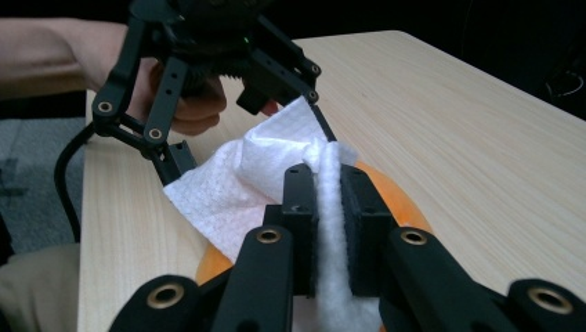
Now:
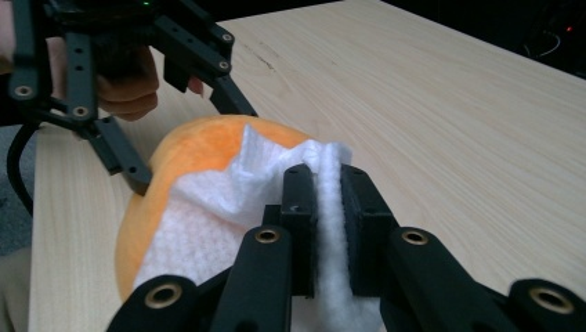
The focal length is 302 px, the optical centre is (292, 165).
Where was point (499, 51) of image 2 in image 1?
[525, 96]
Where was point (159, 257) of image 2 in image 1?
hidden
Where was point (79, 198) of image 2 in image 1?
[123, 210]
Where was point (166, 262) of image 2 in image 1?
hidden
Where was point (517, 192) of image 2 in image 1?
[541, 244]
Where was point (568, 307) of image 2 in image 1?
on the gripper
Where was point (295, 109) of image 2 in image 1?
hidden
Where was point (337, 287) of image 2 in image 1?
moved
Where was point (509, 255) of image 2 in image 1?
hidden
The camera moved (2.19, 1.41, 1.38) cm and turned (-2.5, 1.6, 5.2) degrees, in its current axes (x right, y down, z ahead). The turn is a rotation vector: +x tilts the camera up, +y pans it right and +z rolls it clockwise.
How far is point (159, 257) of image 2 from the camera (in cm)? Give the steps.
In image 1: hidden, so can't triangulate
Estimated depth: about 9.6 cm
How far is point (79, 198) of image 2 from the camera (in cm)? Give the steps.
In image 1: (123, 210)
Lens distortion: small
Corrected for the turn = (123, 210) rotated by (2.5, -1.6, -5.2) degrees = (117, 213)
Shift in x = 117 - 79 = 38 px
Pixels from centre = 117 - 292 = -175 px
Depth = (focal length * move right - pixels from centre * move ahead) / shift = (302 * 2.19 - (-175) * 1.38) / 38 = (661.38 - (-241.5)) / 38 = 902.88 / 38 = 23.8 cm
